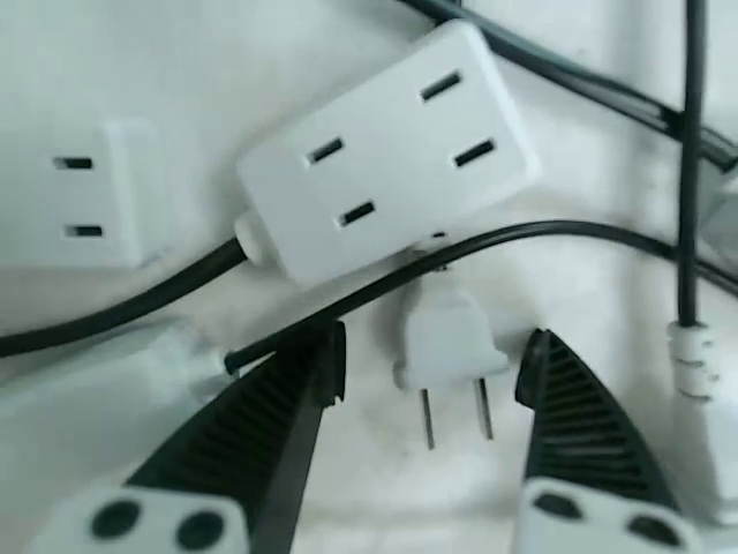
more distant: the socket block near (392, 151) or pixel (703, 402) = pixel (703, 402)
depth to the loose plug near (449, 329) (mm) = 113
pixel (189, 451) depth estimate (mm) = 88
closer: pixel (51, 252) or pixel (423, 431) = pixel (51, 252)
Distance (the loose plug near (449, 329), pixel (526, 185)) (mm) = 35
